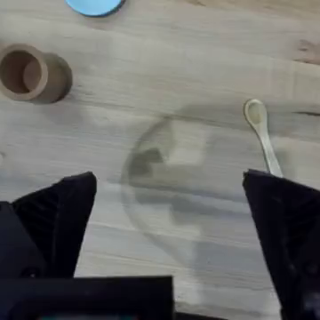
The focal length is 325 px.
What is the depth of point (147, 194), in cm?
40.4
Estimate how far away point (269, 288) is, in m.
0.417
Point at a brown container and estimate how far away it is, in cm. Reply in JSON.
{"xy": [25, 73], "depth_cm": 39.4}
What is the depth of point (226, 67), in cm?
38.9
